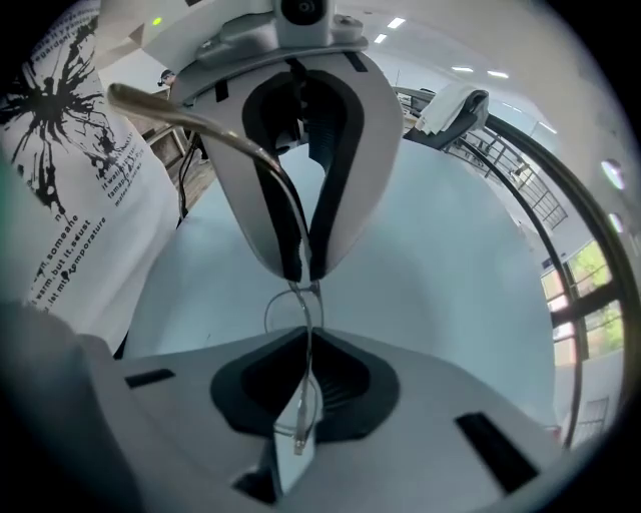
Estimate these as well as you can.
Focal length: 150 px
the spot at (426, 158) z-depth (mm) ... 353
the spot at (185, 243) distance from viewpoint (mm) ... 181
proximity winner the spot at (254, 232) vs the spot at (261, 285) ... spot at (254, 232)
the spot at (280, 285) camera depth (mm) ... 154
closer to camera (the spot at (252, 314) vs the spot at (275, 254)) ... spot at (275, 254)
